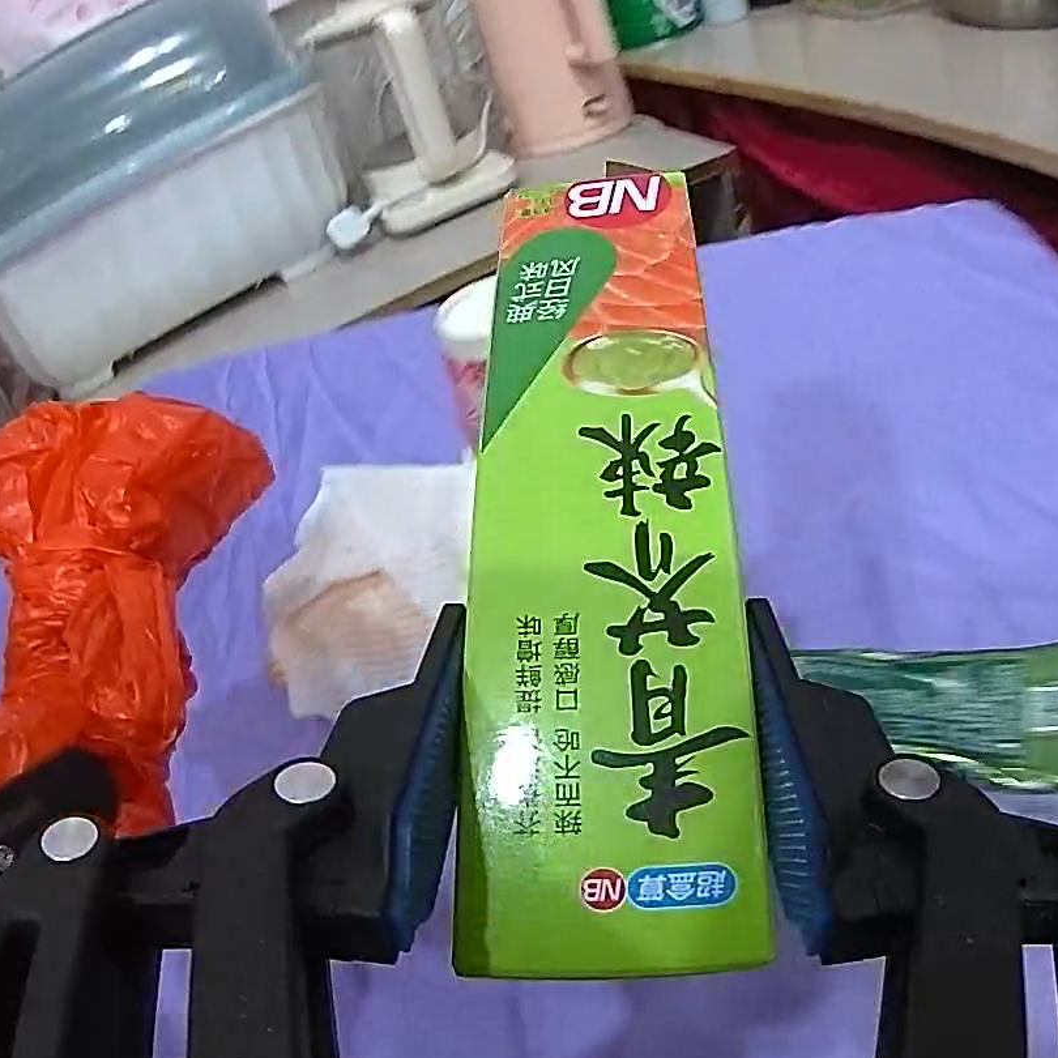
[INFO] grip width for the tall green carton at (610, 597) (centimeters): 3.9
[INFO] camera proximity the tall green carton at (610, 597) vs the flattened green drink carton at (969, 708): tall green carton
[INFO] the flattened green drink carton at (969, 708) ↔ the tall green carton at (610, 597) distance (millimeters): 120
